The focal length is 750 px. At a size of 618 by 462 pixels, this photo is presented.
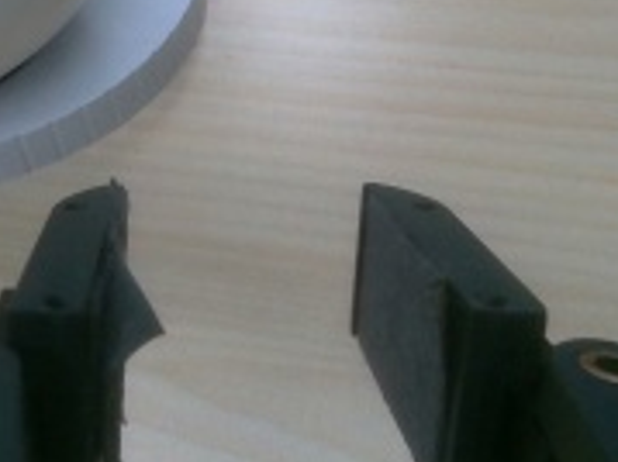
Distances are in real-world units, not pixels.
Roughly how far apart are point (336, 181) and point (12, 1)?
0.099m

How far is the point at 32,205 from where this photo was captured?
207 millimetres

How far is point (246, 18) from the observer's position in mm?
256

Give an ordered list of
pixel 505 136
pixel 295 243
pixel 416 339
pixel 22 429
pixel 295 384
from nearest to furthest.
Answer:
pixel 22 429
pixel 416 339
pixel 295 384
pixel 295 243
pixel 505 136

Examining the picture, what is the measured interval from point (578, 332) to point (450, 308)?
119 mm

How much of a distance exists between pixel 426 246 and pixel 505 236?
4.80 inches

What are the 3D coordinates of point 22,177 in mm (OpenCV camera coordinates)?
(-85, -16, 213)

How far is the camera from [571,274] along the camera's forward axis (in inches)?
7.75

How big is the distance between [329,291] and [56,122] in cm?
9.2

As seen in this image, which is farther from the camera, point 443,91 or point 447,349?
point 443,91

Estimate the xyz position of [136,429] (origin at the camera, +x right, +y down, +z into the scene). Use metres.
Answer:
(-0.039, 0.045, 0.169)

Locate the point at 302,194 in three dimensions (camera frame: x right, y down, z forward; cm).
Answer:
(-0.3, -1.0, 21.1)

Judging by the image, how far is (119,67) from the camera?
0.220 m

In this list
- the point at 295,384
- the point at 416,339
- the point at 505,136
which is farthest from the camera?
the point at 505,136

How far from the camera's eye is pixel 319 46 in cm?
24.7

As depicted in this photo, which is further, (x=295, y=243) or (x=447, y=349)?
(x=295, y=243)

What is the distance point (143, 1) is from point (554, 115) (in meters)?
0.130

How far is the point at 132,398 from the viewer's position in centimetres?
17.3

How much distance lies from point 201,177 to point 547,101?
0.339 feet

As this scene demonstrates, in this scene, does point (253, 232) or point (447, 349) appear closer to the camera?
point (447, 349)

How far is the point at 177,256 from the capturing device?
0.647 ft

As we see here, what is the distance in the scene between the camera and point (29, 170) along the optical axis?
21.3 centimetres

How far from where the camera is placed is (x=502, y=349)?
7.7 centimetres
